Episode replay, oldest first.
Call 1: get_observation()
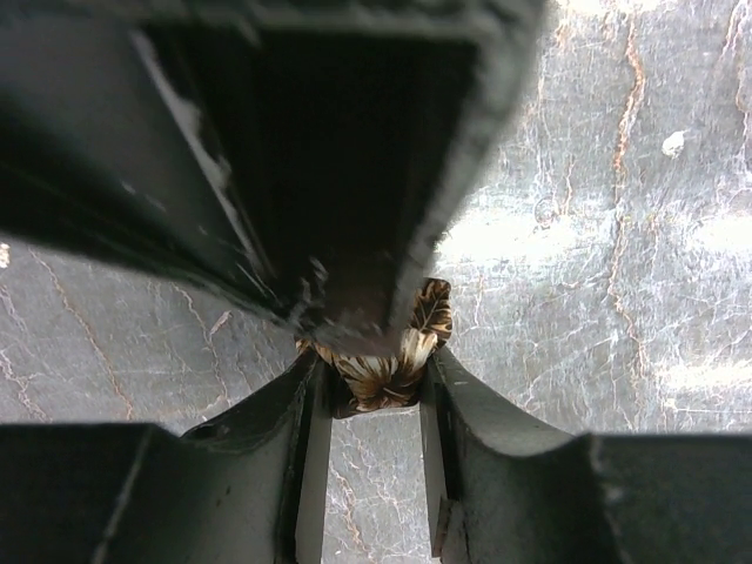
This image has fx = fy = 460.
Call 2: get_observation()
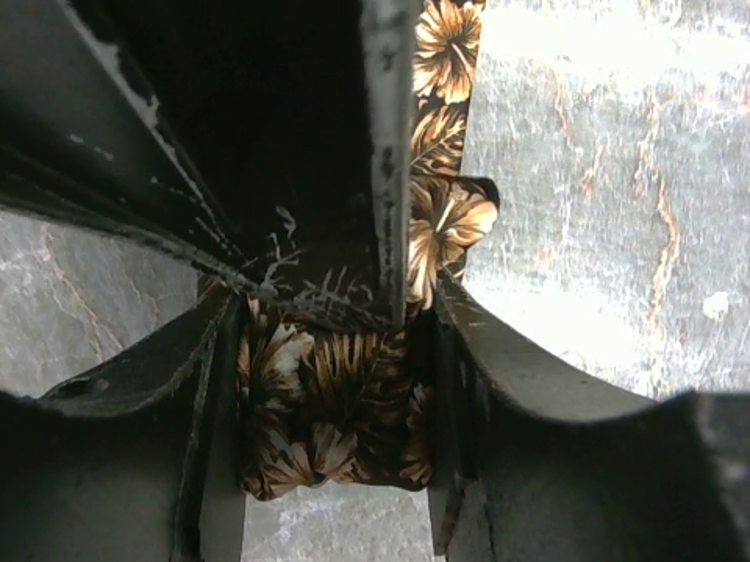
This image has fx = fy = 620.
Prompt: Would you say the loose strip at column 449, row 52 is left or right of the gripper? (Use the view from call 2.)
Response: Right

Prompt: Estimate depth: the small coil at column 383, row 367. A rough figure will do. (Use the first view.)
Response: 12 centimetres

